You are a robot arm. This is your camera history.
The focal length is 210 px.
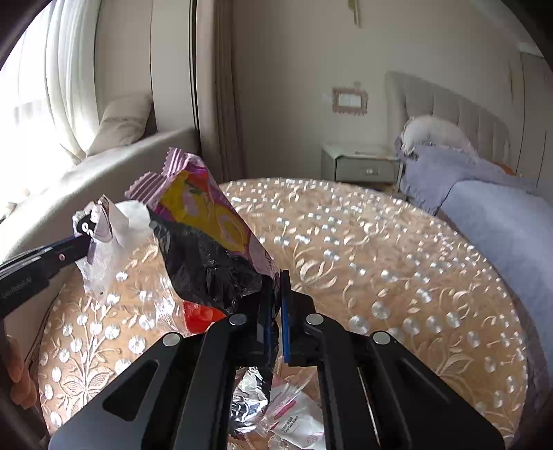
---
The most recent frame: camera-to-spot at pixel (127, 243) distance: 15 centimetres.
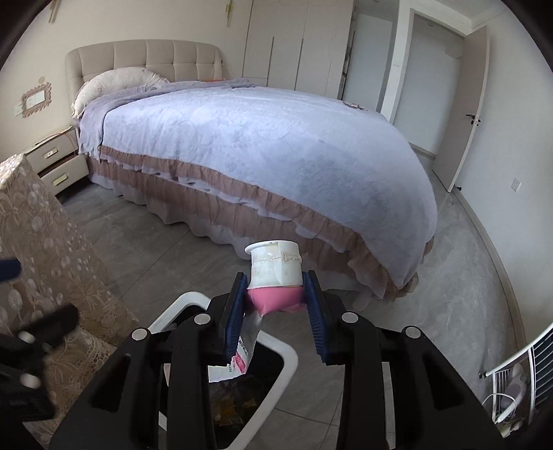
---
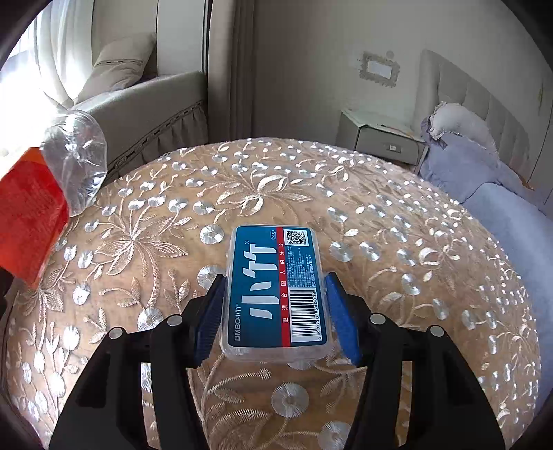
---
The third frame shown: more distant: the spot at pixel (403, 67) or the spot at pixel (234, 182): The spot at pixel (403, 67).
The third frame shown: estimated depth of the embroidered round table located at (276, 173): 29 centimetres.
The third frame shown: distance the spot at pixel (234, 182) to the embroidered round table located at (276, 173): 6 centimetres.
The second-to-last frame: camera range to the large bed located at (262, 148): 47 centimetres.
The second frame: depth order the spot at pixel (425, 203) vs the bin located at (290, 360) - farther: The spot at pixel (425, 203).
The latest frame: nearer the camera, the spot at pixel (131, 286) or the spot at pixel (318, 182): The spot at pixel (131, 286).
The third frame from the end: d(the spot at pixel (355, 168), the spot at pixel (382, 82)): 76 centimetres.
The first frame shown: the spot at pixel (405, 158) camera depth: 111 centimetres.
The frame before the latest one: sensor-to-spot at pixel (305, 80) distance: 241 centimetres.
